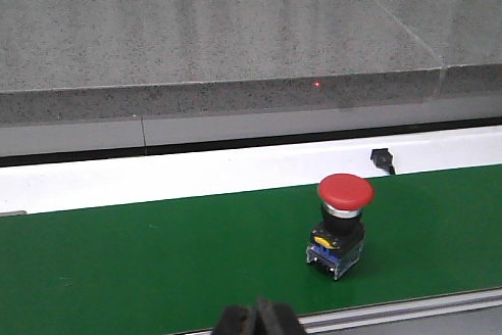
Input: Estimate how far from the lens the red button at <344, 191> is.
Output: 33.9 cm
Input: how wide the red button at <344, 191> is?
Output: 3.7 cm
